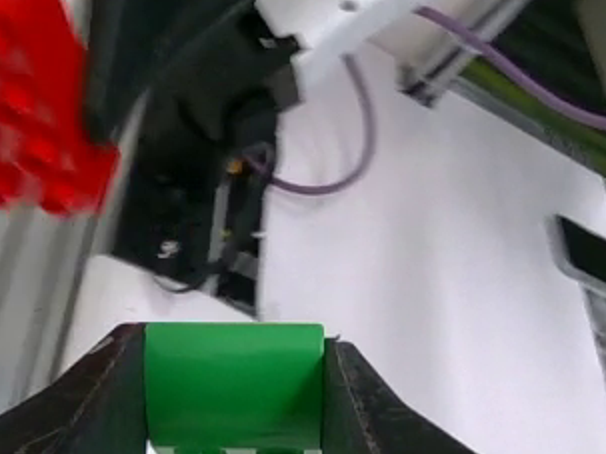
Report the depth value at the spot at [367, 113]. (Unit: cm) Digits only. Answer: 78.0
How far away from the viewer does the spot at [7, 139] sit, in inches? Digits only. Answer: 7.1
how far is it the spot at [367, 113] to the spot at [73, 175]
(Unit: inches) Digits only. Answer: 24.2
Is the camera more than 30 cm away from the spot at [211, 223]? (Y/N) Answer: Y.
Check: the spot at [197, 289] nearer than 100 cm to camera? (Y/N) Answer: Y.
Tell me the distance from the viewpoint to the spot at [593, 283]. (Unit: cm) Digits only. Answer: 83.5
